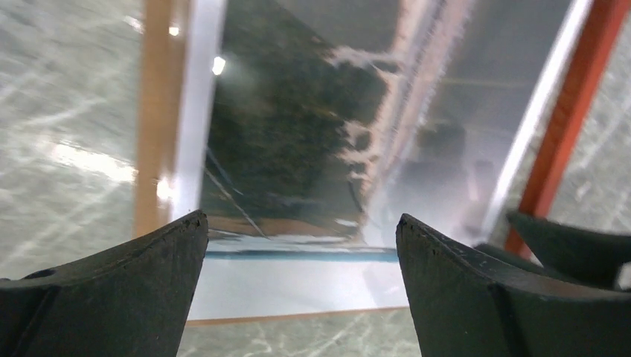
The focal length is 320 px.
The distance from the camera to the spot at (68, 282) is 2.7 inches.
The distance from the camera to the spot at (359, 216) is 10.5 inches.
The distance from the camera to the spot at (56, 133) is 7.0 inches.
The distance from the camera to the spot at (96, 114) is 7.1 inches.
The distance from the camera to the spot at (390, 297) is 12.4 inches.
The distance from the camera to the spot at (182, 223) is 4.9 inches.
